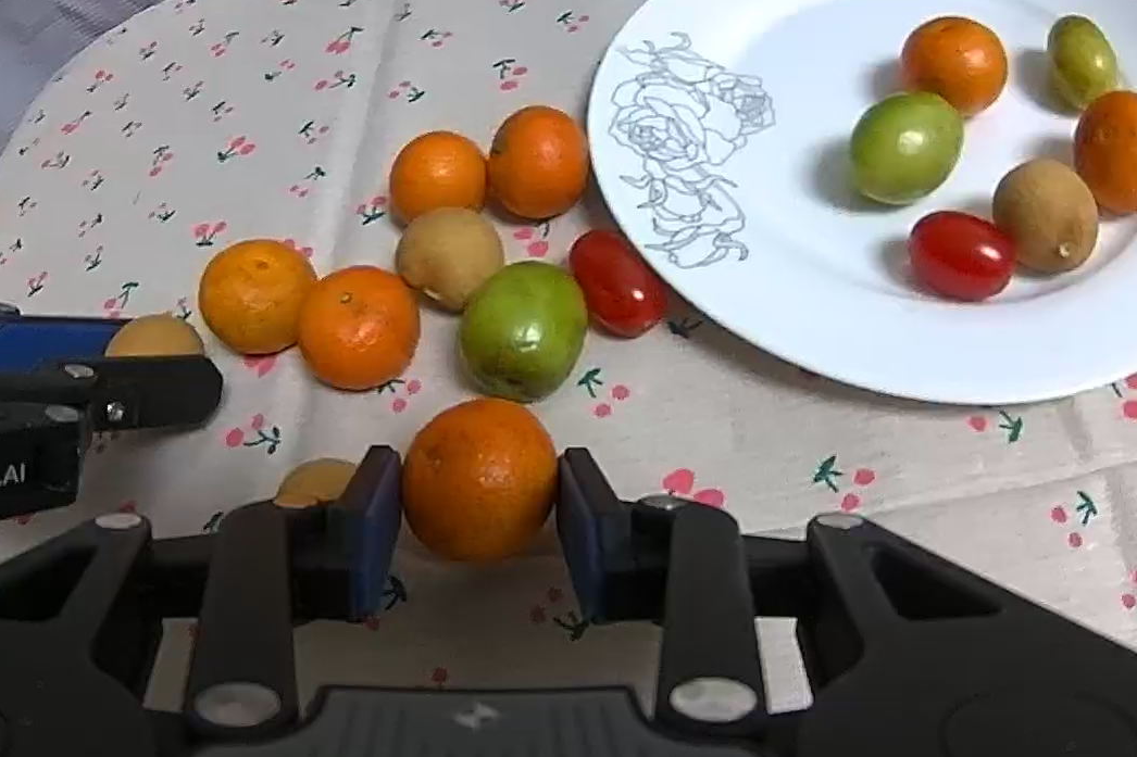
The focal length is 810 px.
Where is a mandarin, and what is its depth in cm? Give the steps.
Position in the image: (478, 478)
Endpoints: (479, 399), (479, 564)
Size in the image = 564 - 399 = 165 px
Physical size ≈ 2.9 cm
Depth = focal length × physical size / size in the image = 810 × 2.9 / 165 = 14.2 cm
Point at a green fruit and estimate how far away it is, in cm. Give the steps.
Position in the image: (524, 329)
Endpoints: (458, 332), (586, 332)
Size in the image = 586 - 458 = 128 px
Physical size ≈ 3.0 cm
Depth = focal length × physical size / size in the image = 810 × 3.0 / 128 = 19.0 cm
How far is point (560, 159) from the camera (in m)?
0.216
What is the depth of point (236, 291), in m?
0.213
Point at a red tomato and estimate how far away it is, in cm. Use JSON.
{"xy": [961, 255], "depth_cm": 16.0}
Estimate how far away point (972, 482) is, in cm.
14.3
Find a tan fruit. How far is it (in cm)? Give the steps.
Position in the image: (451, 259)
Endpoints: (415, 289), (484, 215)
Size in the image = √((484 - 415)² + (289 - 215)²) = 101 px
Physical size ≈ 2.6 cm
Depth = focal length × physical size / size in the image = 810 × 2.6 / 101 = 20.9 cm
